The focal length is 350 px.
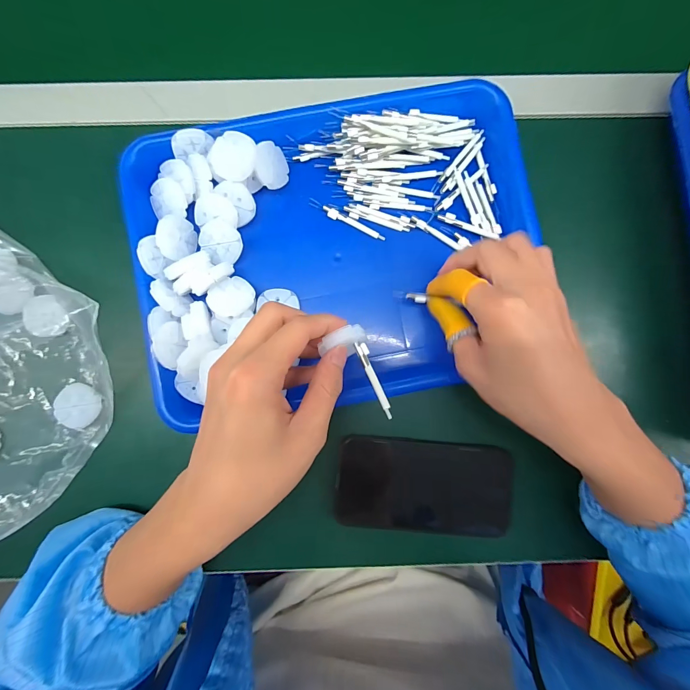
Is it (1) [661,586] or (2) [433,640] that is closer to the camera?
(1) [661,586]

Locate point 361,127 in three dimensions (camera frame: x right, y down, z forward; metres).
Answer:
(0.013, -0.178, 0.283)

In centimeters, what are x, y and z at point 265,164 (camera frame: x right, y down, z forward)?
(-6.4, -14.6, 28.0)

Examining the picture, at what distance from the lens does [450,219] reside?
0.985ft

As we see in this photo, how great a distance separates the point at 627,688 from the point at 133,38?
3.019 feet

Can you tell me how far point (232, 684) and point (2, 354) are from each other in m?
0.320

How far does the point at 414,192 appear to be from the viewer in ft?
0.996

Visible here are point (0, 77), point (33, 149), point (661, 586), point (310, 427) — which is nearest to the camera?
point (310, 427)

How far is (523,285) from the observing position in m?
0.218

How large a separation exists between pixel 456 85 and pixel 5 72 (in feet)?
1.779

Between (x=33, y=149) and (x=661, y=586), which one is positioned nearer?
(x=661, y=586)

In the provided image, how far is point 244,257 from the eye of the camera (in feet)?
0.950

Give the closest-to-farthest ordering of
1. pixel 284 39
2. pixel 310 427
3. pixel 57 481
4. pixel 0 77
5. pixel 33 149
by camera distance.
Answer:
1. pixel 310 427
2. pixel 57 481
3. pixel 33 149
4. pixel 0 77
5. pixel 284 39

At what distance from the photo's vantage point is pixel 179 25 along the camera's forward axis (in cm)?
57.1

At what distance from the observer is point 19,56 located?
0.432 metres

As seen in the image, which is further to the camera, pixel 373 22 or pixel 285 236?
pixel 373 22

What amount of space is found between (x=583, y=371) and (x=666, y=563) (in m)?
0.133

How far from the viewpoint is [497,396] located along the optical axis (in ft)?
0.736

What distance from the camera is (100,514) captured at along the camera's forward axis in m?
0.279

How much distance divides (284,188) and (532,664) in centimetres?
40.6

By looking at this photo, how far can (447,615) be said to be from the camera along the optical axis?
0.356 meters

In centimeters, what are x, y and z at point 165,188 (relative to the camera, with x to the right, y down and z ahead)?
(-14.8, -12.9, 28.5)

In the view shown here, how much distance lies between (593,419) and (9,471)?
45.7 cm
